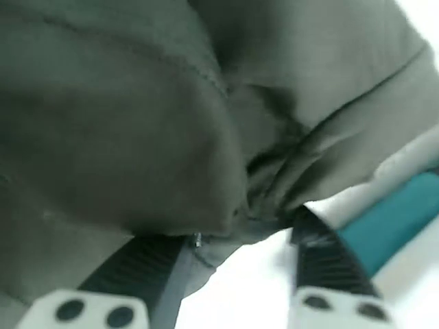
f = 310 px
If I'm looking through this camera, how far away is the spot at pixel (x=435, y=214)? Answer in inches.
Around 4.7 inches.
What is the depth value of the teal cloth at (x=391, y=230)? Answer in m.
Around 0.126 meters.
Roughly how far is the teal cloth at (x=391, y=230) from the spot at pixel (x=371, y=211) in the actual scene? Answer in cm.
Around 1.3 centimeters.
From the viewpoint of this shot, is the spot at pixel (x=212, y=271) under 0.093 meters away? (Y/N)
N.
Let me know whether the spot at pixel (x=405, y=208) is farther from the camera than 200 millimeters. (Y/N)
N.
